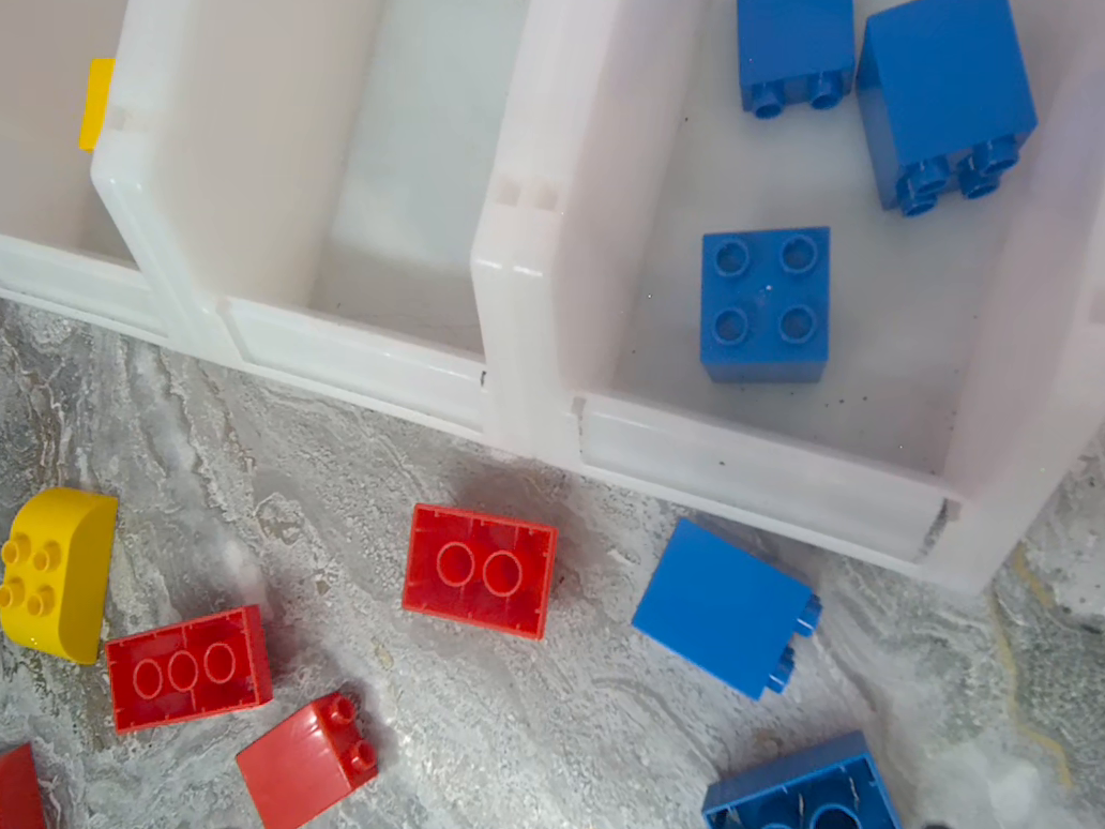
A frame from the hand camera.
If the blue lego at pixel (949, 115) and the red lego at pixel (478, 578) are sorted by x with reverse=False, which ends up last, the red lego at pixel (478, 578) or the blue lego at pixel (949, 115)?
the blue lego
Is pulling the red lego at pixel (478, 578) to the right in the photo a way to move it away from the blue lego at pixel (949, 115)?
no
